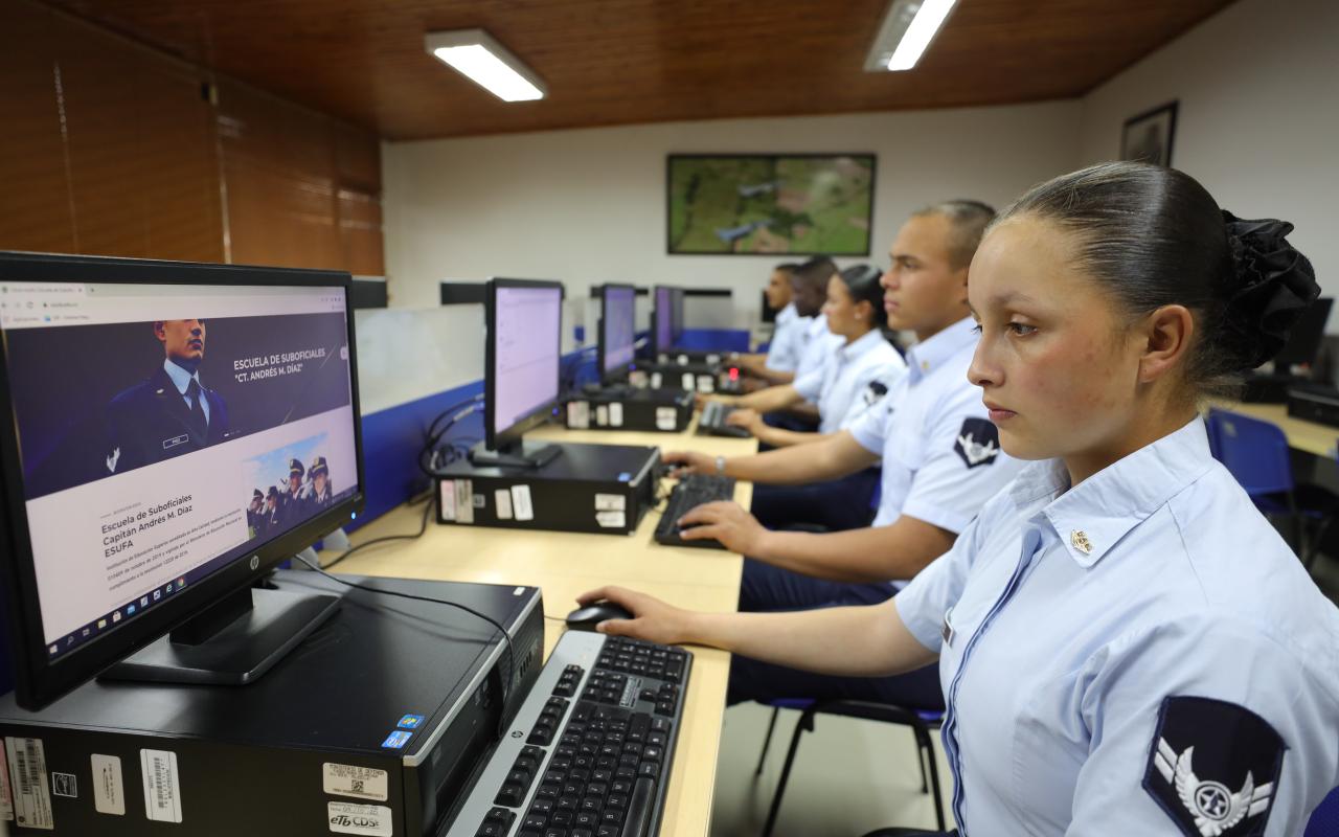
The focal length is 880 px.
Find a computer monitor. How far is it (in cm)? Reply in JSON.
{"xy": [520, 369], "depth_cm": 137.8}
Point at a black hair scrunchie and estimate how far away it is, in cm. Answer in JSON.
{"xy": [1266, 285], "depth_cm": 66.1}
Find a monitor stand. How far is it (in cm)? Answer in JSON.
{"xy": [230, 640], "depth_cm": 74.8}
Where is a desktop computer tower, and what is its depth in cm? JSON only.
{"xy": [554, 491], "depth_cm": 131.0}
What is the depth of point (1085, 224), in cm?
67.2
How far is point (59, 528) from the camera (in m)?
0.588
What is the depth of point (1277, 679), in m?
0.567
